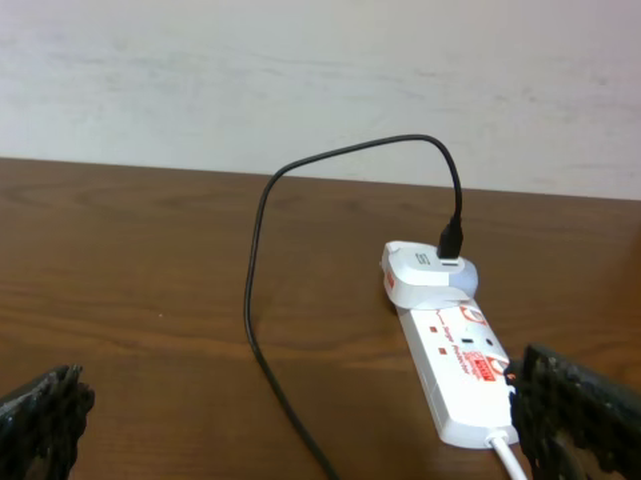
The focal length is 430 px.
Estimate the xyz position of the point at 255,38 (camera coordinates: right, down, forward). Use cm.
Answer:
(-7.9, -24.5, 51.8)

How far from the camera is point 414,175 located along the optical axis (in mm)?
633

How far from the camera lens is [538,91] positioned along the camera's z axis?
58.2cm

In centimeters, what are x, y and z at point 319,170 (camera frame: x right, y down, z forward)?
(-0.2, -10.0, 62.0)

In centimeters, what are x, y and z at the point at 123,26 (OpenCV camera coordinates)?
(-23.6, -25.7, 49.7)

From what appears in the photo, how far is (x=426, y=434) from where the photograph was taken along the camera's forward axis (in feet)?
0.91

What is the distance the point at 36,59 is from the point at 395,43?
446 millimetres

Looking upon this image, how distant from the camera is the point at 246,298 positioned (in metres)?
0.36

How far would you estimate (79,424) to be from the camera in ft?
0.30

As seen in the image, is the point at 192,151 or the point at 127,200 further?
the point at 192,151

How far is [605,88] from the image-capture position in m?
0.59

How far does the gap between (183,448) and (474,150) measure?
1.741 ft

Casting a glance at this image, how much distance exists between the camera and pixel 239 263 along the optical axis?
416mm

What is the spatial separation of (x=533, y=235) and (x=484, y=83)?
205 millimetres

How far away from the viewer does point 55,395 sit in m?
0.08

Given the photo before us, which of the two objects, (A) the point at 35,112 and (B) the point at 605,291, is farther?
(A) the point at 35,112

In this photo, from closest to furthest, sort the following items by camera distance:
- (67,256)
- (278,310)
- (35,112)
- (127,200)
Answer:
1. (278,310)
2. (67,256)
3. (127,200)
4. (35,112)

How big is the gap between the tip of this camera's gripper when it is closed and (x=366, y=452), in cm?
19.5

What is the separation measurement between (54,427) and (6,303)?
32.6 cm

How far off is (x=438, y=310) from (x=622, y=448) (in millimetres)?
279

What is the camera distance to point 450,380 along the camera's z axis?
0.945 ft

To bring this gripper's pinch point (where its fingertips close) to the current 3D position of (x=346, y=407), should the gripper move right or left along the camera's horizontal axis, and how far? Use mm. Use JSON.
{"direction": "right", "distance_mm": 25}

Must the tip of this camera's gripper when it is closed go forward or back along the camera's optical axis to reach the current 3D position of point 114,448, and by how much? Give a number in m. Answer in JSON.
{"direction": "forward", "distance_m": 0.148}

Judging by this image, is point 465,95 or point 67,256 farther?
point 465,95

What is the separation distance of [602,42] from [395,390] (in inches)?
20.47

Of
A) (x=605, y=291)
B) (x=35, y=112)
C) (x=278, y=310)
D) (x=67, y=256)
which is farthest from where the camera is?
(x=35, y=112)

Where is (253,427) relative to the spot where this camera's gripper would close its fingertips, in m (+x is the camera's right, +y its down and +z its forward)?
(-0.034, 0.083, 0.173)
